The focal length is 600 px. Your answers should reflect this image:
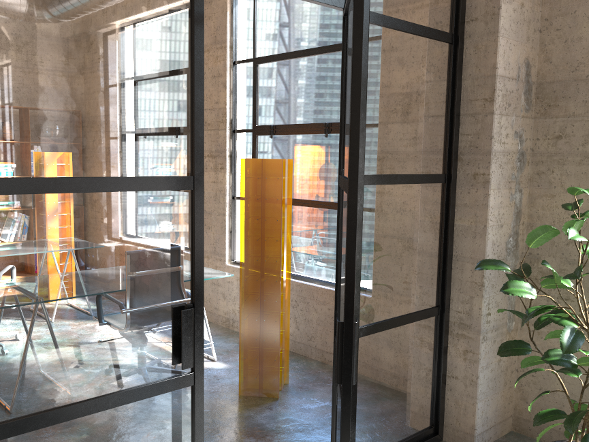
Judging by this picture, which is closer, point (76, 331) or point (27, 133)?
point (27, 133)

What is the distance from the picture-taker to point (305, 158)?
5.02m

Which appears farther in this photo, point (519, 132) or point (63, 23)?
point (519, 132)

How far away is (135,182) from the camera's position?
2.08 metres

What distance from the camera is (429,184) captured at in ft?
10.8

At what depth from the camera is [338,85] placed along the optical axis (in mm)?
4709

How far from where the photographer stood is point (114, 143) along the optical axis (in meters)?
2.03

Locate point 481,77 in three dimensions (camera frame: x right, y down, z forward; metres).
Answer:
(1.00, -0.77, 3.27)

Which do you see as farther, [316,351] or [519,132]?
[316,351]

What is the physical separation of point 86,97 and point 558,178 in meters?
2.63

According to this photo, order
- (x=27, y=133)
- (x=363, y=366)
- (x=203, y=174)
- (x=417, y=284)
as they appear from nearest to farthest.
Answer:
(x=27, y=133) → (x=203, y=174) → (x=363, y=366) → (x=417, y=284)

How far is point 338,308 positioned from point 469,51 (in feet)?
5.35

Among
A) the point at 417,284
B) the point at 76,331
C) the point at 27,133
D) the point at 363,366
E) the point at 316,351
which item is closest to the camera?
the point at 27,133

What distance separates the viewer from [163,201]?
217 centimetres

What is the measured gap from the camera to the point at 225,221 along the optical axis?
5752 mm

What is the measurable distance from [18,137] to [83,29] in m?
0.40

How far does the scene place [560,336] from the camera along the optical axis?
274cm

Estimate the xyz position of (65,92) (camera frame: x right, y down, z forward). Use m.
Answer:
(-0.72, -0.40, 1.90)

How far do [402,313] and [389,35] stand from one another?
1428 millimetres

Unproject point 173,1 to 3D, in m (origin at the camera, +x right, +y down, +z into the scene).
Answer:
(-0.42, -0.77, 2.13)

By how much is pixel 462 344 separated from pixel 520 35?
5.72 ft

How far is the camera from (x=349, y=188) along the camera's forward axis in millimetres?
2018

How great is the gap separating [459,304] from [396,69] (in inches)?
54.0
